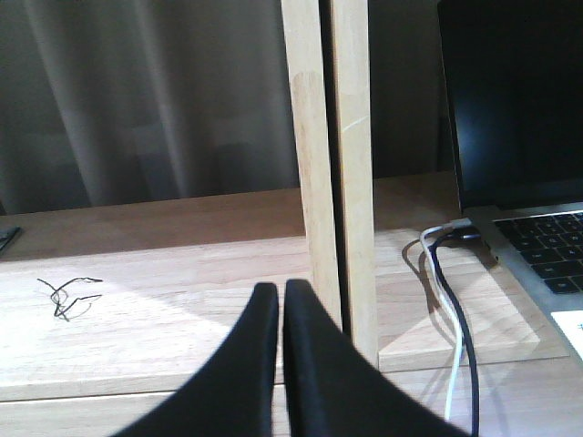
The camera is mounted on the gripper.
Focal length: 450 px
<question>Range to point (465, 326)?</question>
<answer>Estimated at 32.4 cm.</answer>
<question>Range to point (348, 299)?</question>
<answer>Estimated at 30.6 cm.</answer>
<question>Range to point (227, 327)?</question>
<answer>Estimated at 36.1 cm.</answer>
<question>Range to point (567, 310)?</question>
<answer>Estimated at 32.2 cm.</answer>
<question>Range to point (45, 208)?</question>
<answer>Estimated at 71.6 cm.</answer>
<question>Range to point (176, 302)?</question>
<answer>Estimated at 39.8 cm.</answer>
